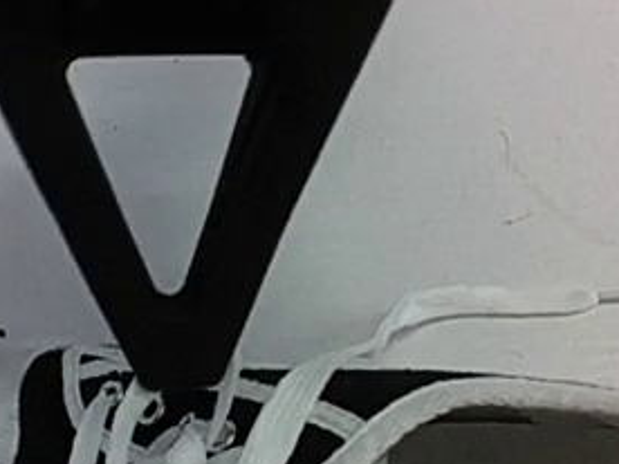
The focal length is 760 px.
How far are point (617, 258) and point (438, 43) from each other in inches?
4.65

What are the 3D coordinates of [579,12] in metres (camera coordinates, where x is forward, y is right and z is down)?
(0.296, 0.113, -0.091)

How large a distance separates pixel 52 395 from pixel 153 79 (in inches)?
6.67

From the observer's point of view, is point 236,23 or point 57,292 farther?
point 57,292

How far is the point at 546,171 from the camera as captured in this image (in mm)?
260

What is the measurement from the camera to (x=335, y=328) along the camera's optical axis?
0.248 meters

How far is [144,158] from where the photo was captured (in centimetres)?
30.8

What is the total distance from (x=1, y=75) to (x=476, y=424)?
138 millimetres

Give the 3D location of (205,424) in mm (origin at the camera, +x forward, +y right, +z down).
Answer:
(164, -23, 43)

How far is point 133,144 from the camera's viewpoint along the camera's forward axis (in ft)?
1.033

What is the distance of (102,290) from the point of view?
0.405ft

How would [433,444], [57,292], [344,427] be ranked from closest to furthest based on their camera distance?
[344,427] → [433,444] → [57,292]

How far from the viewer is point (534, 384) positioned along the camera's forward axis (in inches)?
5.71

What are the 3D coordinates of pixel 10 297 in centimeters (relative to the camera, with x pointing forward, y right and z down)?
(28.8, -12.0, 2.6)

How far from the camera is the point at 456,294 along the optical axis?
24.5 centimetres

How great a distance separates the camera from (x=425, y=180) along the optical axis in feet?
0.888

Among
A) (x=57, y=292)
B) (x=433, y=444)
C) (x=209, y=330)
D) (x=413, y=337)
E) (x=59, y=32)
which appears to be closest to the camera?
(x=59, y=32)

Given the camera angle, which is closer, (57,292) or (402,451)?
(402,451)

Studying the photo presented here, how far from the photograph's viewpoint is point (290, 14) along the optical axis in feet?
0.359

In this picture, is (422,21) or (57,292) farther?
(422,21)

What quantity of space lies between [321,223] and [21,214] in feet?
0.436

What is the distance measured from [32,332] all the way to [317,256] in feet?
0.370
